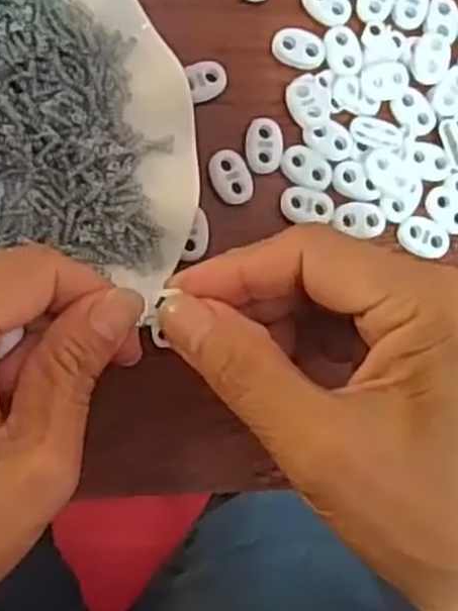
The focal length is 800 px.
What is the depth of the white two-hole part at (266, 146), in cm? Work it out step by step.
Edges: (263, 117), (263, 174)
Physical size: about 2.3 cm
Size in pixels = 174 - 117 = 57 px
Depth = focal length * physical size / size in pixels = 800 * 2.3 / 57 = 32.3 cm
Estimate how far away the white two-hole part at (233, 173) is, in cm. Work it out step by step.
Edges: (230, 149), (230, 205)
Physical size: about 2.3 cm
Size in pixels = 205 - 149 = 56 px
Depth = focal length * physical size / size in pixels = 800 * 2.3 / 56 = 32.9 cm
